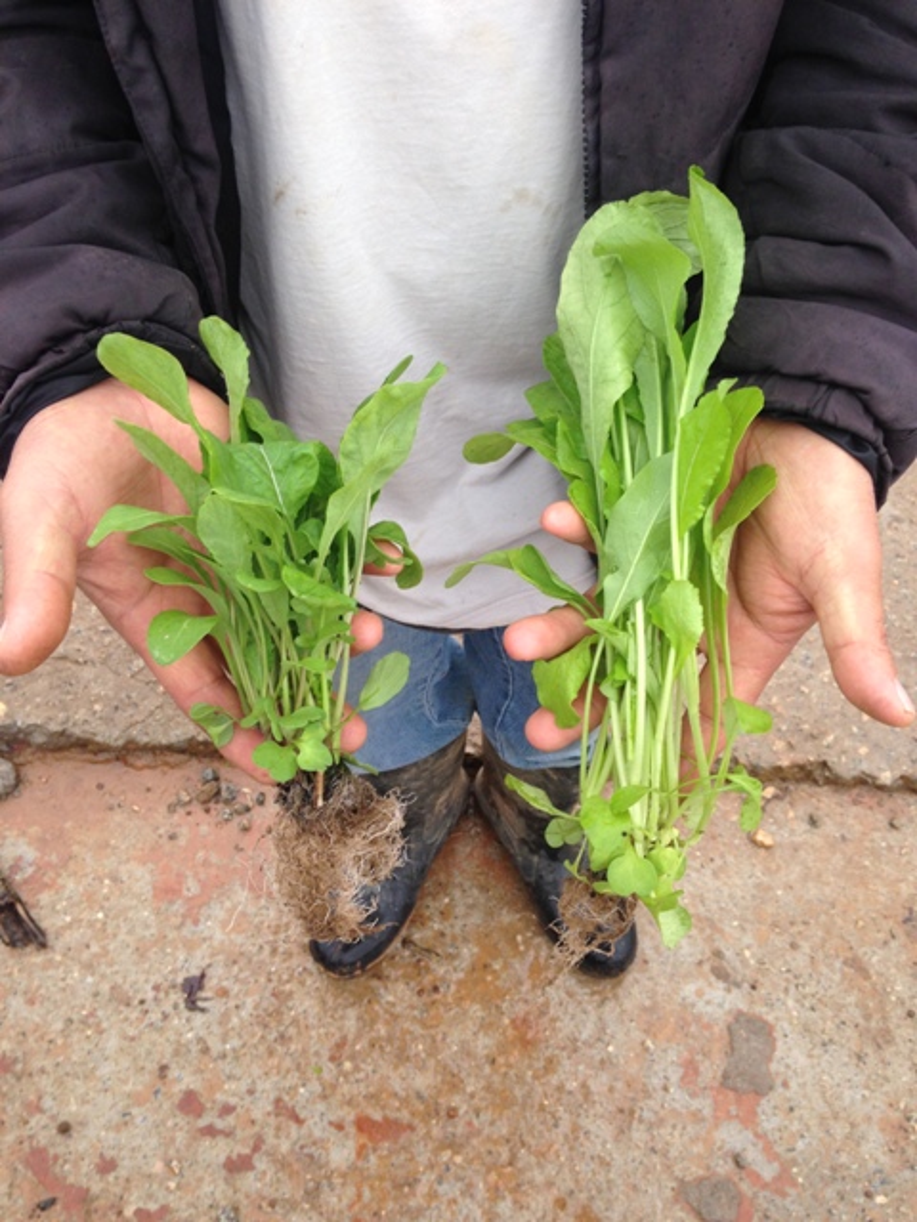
- more remote of the point at [501, 123] and the muddy boot seen at [423, 844]: The muddy boot seen at [423, 844].
- deeper of the blue jeans seen at [451, 699] and the point at [656, 10]: The blue jeans seen at [451, 699].
- the point at [423, 510] depth (from camera): 3.9 feet.
- 3D distance between the muddy boot seen at [423, 844] and the blue jeans seen at [451, 699]: 0.5 feet.
- the point at [157, 713] depth value: 5.1 feet.
